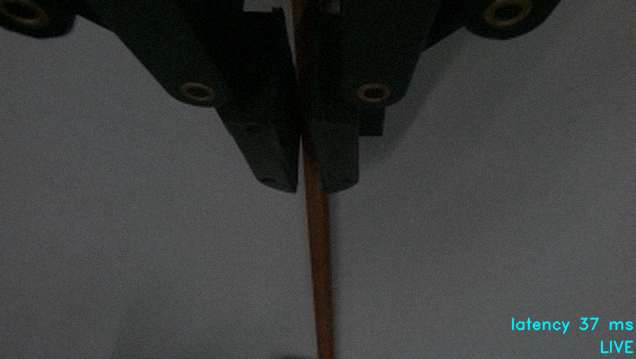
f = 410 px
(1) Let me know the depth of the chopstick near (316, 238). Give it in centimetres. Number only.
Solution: 12.9
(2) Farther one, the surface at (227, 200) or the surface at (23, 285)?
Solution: surface at (23, 285)
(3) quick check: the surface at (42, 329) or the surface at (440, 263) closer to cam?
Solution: surface at (440, 263)
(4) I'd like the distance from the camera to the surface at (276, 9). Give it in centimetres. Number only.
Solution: 7.9
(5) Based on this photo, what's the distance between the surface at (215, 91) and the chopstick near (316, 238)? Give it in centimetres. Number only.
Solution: 7.0
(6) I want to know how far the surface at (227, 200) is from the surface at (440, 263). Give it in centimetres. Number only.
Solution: 7.0
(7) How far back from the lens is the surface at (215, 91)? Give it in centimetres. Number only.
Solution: 7.0
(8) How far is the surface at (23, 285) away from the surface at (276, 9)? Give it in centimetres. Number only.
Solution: 14.7
